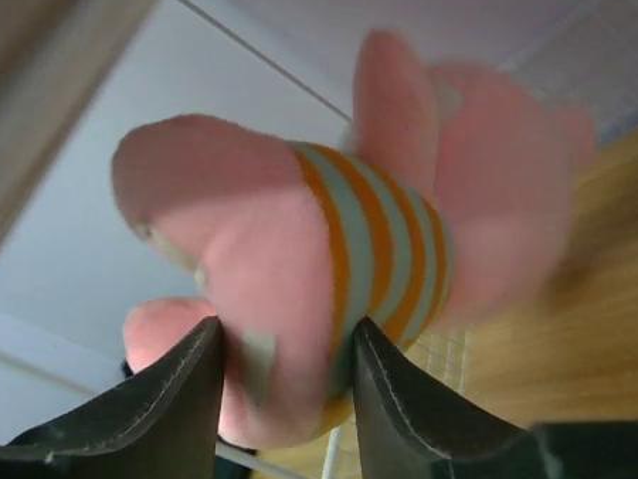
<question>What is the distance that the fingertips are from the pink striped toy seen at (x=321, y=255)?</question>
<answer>About 0.033 m from the pink striped toy seen at (x=321, y=255).</answer>
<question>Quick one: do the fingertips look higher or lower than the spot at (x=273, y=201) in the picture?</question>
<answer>The fingertips are lower in the picture.</answer>
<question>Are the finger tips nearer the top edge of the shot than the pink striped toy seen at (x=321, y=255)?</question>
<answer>No.</answer>
